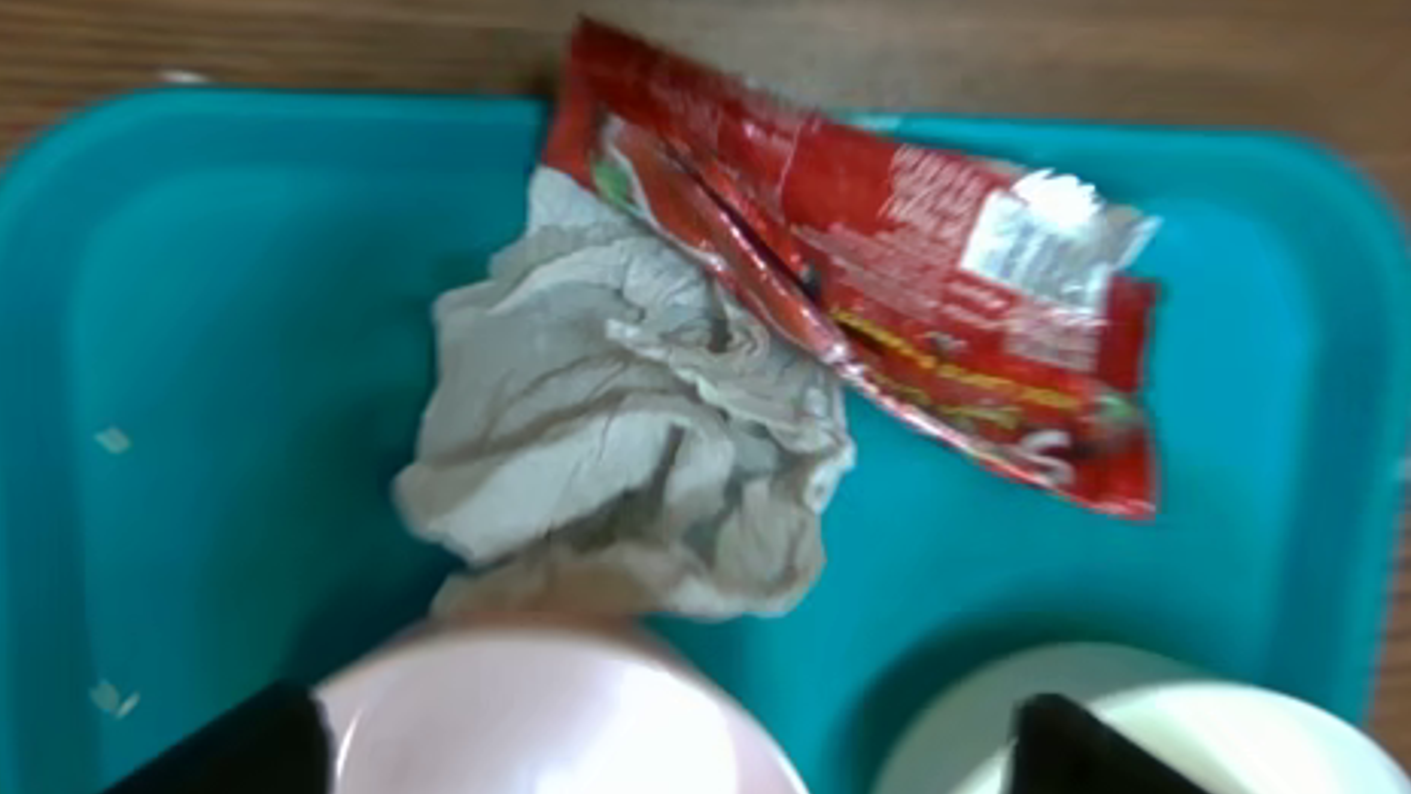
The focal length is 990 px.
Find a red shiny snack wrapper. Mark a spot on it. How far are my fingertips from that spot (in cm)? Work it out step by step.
Where the fingertips would meet: at (663, 733), depth ≈ 9.5 cm
Red shiny snack wrapper: at (929, 260), depth ≈ 20.1 cm
Forward = object depth − fingertip depth = 20.1 − 9.5 = 10.6 cm
Right of the fingertips ≈ 5.3 cm
Down from the fingertips ≈ -5.9 cm
Straight-line distance = √(forward² + right² + down²) = √(10.6² + 5.3² + (-5.9)²) = 13.2 cm
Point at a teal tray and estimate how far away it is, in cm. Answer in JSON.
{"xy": [226, 232], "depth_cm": 20.1}
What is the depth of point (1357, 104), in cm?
22.2
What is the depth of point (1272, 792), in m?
0.192
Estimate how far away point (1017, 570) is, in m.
0.231
